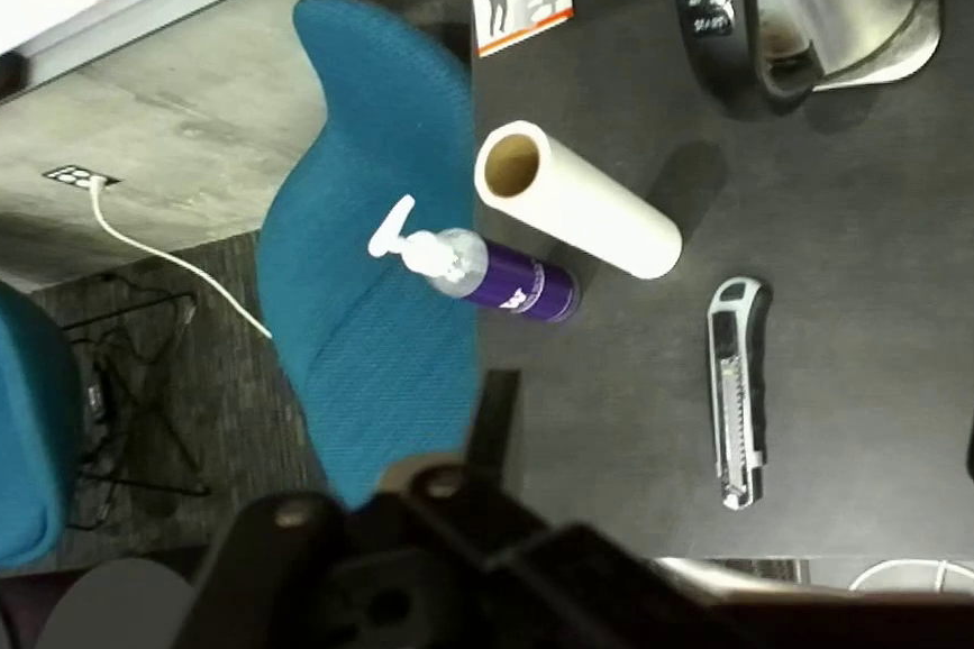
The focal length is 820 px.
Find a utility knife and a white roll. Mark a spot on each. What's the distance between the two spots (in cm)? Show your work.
Utility knife: pixel (737, 399), depth ≈ 58.8 cm
White roll: pixel (597, 210), depth ≈ 52.8 cm
Offset across the image ≈ 16.2 cm
Depth offset = 58.8 - 52.8 = 6.0 cm
Total distance = √(offset across the image² + depth offset²) = √(16.2² + 6.0²) = 17.3 cm
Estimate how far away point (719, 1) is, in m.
0.423
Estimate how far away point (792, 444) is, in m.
0.578
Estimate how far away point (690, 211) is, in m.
0.649
